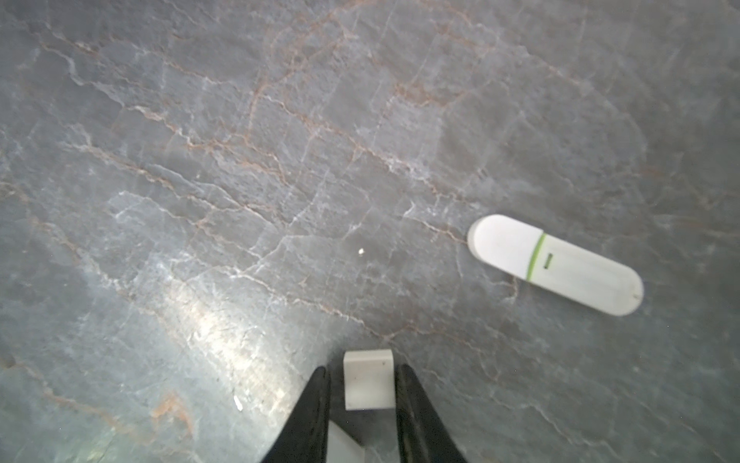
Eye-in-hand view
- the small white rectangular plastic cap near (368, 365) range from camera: 0.09 m
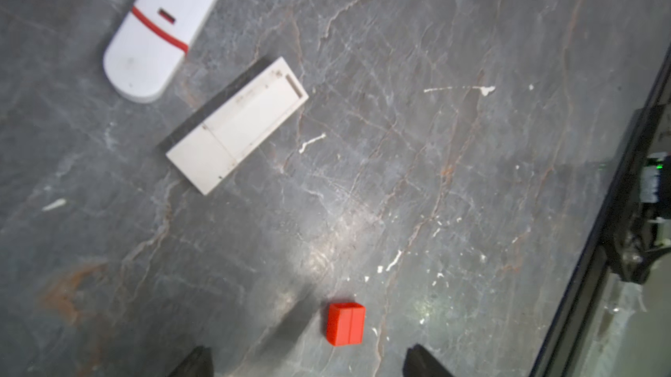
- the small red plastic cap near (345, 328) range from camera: 0.12 m
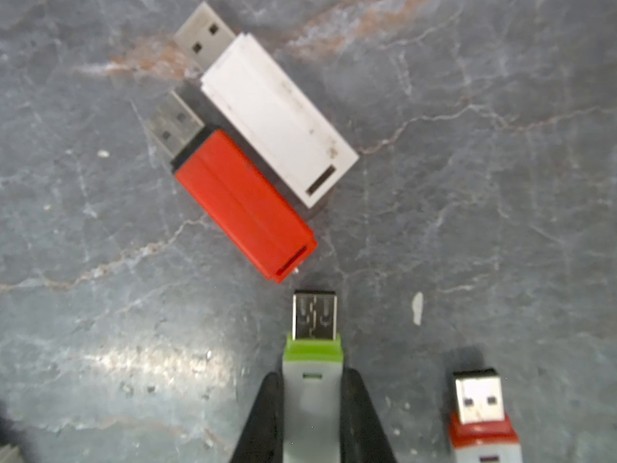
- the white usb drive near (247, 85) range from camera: 0.08 m
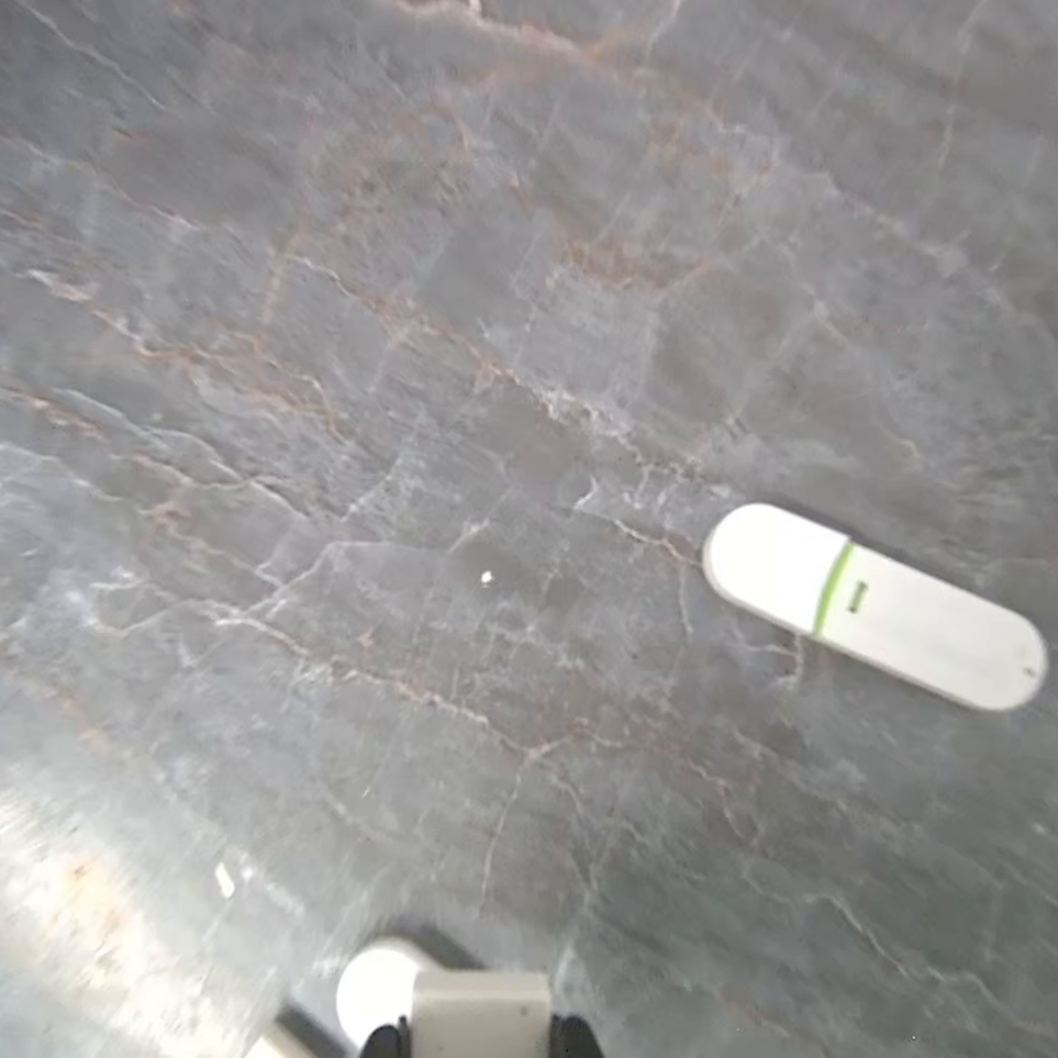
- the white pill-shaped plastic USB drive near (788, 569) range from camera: 0.13 m
